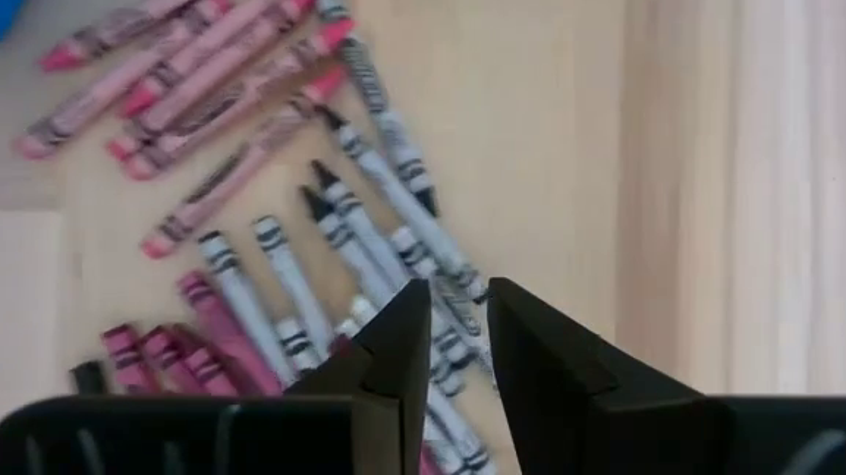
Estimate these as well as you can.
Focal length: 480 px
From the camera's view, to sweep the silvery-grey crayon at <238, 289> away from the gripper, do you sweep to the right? no
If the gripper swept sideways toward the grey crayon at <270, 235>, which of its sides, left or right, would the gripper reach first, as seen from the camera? right
